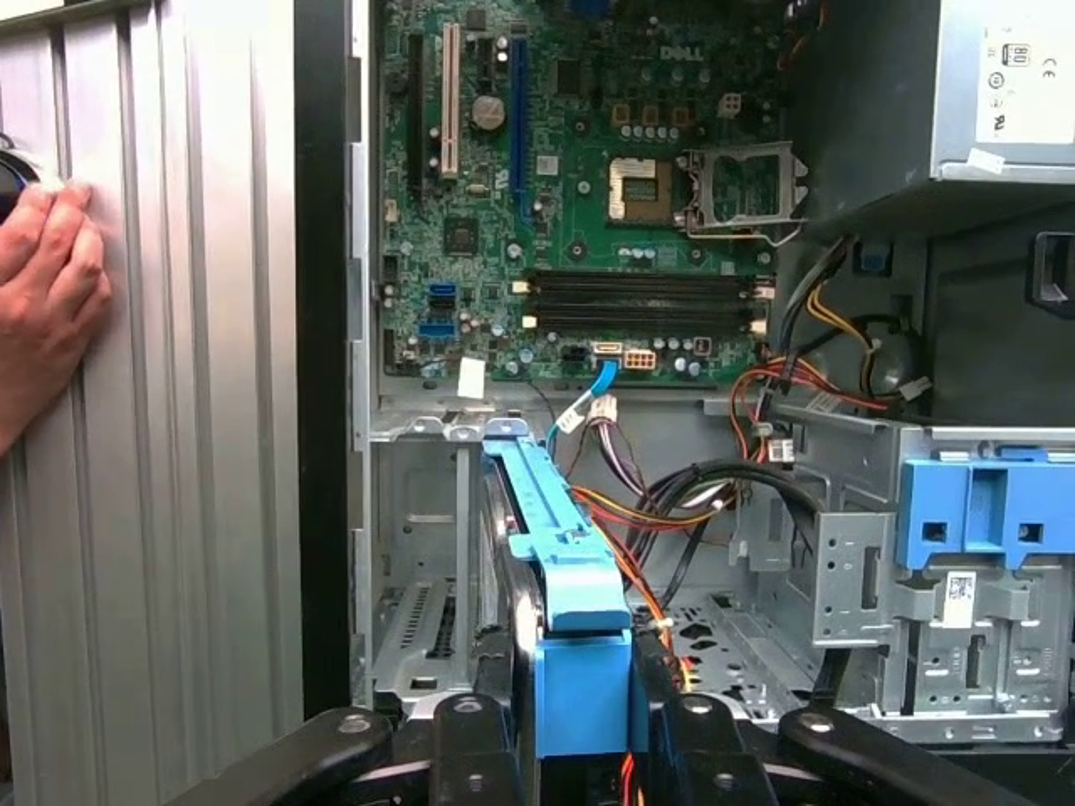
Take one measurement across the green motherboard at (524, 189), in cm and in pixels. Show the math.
Actual size ≈ 24.9 cm
Opposite edges: (382, 186), (789, 195)
Size in pixels = √((789 - 382)² + (195 - 186)²) = 407 px
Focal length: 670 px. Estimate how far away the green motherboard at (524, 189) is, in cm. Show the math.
Distance from the camera = focal length × actual size / size in pixels = 670 × 24.9 / 407 = 41.0 cm
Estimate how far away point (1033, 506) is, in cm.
28.3
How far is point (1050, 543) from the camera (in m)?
0.28
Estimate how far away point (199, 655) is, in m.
0.44
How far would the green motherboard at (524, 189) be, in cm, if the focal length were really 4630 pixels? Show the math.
Distance from the camera = focal length × actual size / size in pixels = 4630 × 24.9 / 407 = 283.3 cm
